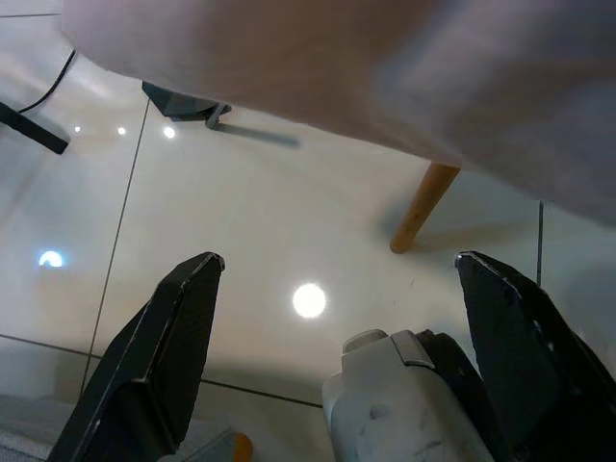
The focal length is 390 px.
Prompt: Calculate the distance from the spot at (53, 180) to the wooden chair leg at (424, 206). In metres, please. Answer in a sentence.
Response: The spot at (53, 180) and the wooden chair leg at (424, 206) sit about 0.671 m from each other.

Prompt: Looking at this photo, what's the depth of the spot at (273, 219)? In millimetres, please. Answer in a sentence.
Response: The camera is separated from the spot at (273, 219) by 598 mm.

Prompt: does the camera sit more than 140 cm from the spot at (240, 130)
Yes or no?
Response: no

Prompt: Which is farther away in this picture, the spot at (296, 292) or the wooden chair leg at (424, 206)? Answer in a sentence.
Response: Depth comparison of the spot at (296, 292) and the wooden chair leg at (424, 206): the farther is the spot at (296, 292).

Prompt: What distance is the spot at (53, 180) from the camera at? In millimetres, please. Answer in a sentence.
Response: From where the picture was taken, the spot at (53, 180) is about 723 mm away.

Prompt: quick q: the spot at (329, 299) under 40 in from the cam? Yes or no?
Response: yes

